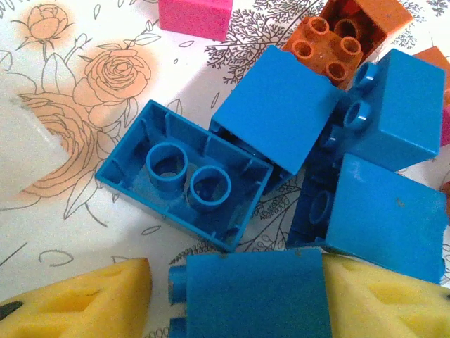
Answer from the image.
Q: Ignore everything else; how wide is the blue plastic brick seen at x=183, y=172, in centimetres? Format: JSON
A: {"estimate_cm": 3}
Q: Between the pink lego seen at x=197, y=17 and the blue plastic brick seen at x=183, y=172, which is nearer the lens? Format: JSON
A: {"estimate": "blue plastic brick"}
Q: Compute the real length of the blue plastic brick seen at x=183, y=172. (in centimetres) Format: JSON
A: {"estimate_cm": 5}
